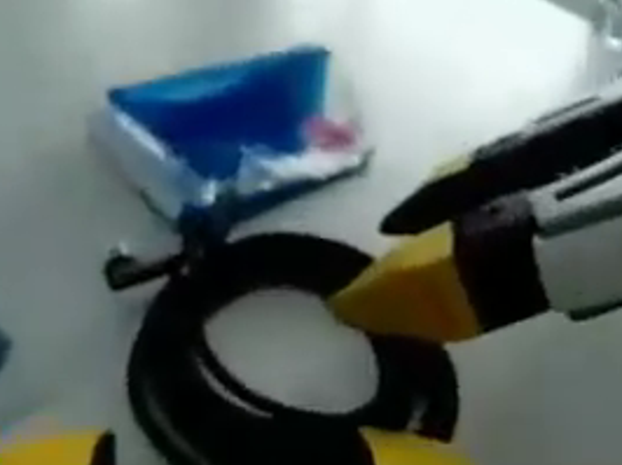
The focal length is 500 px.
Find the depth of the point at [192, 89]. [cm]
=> 21.9cm
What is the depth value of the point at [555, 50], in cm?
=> 70.9cm
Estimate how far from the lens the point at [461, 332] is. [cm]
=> 12.4cm
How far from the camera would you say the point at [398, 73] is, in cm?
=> 40.4cm
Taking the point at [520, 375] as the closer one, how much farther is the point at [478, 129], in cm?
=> 17.0cm
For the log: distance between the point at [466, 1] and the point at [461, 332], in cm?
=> 87.5cm
